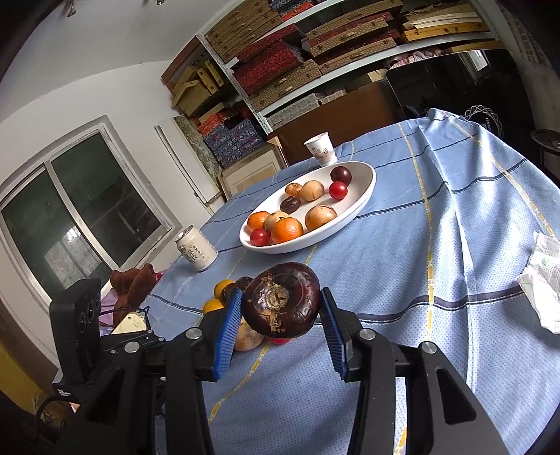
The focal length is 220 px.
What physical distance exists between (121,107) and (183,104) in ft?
1.86

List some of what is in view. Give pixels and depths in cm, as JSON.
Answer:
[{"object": "white bowl", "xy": [350, 213], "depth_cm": 24.9}]

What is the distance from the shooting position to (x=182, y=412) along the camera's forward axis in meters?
0.04

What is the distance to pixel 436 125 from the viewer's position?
361mm

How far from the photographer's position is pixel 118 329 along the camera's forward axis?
32.2 centimetres

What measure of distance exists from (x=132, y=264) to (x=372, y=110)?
1.84 meters

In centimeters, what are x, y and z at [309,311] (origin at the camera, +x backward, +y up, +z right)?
(-10.6, -3.7, 1.4)

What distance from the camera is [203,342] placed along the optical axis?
74 mm

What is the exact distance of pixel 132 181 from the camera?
4.245 feet

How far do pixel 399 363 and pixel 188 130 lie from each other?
2.02 meters

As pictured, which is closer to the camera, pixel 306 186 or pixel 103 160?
pixel 306 186

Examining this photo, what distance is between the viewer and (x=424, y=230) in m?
0.20

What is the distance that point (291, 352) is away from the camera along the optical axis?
177mm

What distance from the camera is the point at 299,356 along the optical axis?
0.551ft

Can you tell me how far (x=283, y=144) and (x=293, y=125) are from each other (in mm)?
156

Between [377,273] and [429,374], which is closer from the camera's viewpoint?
[429,374]

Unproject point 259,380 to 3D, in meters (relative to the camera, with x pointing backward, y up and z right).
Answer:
(-0.162, -0.127, -0.019)
